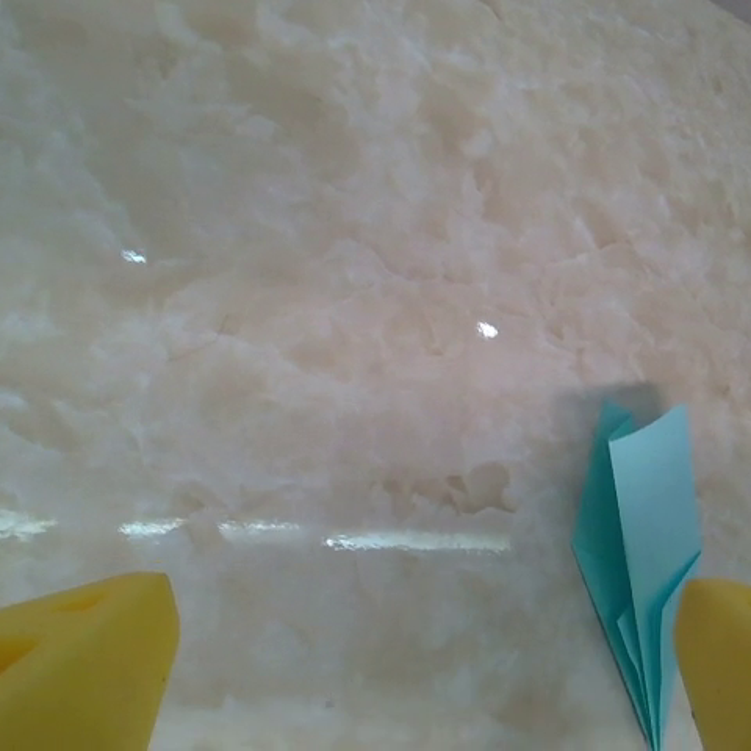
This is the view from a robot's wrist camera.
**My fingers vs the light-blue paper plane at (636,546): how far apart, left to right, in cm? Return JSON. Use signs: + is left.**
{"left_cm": -12.5}

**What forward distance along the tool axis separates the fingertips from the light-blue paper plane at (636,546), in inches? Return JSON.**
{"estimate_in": 8.5}

